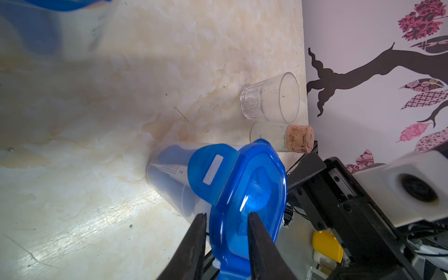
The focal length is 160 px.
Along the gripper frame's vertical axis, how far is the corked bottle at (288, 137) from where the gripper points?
49 millimetres down
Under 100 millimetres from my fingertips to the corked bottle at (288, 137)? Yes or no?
no
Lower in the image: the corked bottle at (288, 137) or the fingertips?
the fingertips
